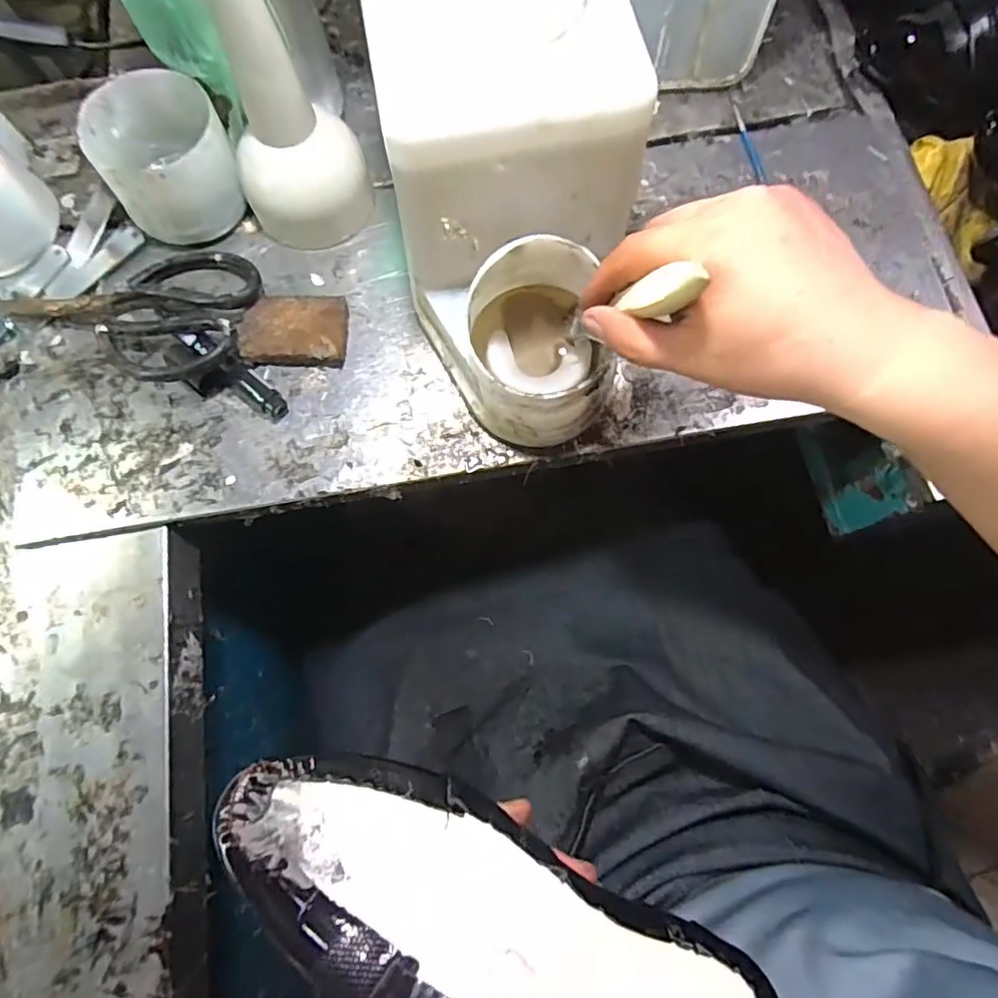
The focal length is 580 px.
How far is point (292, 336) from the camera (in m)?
0.392
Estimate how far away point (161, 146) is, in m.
0.376
